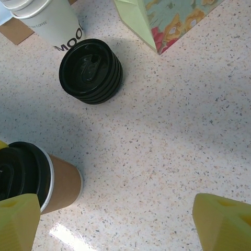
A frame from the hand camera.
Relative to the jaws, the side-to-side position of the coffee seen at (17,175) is 10.1cm to the left.
